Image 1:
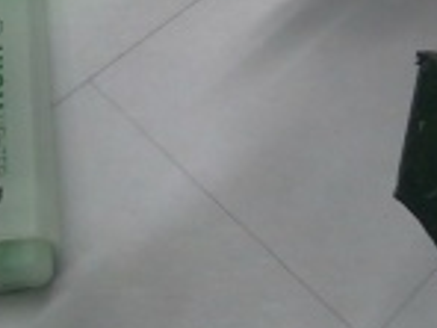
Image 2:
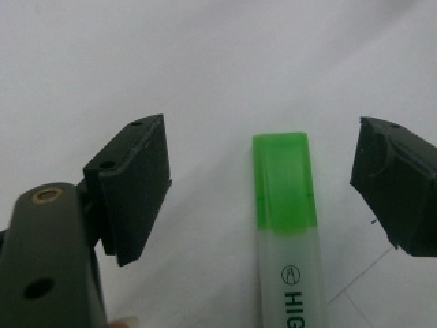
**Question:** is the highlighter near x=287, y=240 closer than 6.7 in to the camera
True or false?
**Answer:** True

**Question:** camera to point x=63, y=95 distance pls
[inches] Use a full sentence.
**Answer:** In this image, the depth of point x=63, y=95 is roughly 5.8 in.

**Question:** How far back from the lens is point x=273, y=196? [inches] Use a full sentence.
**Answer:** The distance between the camera and point x=273, y=196 comes out to 4.5 in.

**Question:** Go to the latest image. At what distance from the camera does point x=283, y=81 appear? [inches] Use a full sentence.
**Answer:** The range from the camera to point x=283, y=81 is 5.5 in.

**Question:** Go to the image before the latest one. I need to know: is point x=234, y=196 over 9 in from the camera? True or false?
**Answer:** False

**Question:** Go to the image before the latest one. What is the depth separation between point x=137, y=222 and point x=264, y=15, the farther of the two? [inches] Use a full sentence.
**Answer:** The distance from the camera to point x=264, y=15 minus the distance to point x=137, y=222 comes out to 1.2 in.

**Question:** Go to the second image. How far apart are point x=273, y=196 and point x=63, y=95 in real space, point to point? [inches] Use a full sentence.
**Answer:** The Euclidean distance from point x=273, y=196 to point x=63, y=95 measures 4.4 in.

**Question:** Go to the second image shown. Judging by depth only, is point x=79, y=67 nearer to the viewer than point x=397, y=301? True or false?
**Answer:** False

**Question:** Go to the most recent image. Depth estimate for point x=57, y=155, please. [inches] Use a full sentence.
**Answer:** The z-distance from the camera to point x=57, y=155 is 5.6 in.

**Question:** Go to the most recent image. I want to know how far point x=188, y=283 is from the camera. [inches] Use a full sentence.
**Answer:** Point x=188, y=283 appears at a camera distance of 4.9 in.

